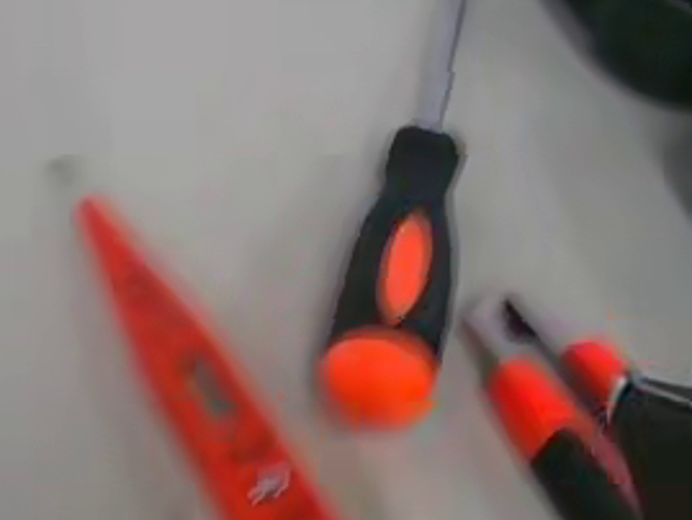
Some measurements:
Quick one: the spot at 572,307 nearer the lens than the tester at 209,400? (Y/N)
N
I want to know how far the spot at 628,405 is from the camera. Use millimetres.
Estimated at 107 mm.
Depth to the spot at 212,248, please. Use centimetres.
The camera is 22.6 cm from the spot at 212,248.
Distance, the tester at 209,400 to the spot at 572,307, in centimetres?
It's about 8.9 cm.
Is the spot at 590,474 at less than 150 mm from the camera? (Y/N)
N
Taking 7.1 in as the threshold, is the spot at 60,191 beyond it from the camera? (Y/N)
Y
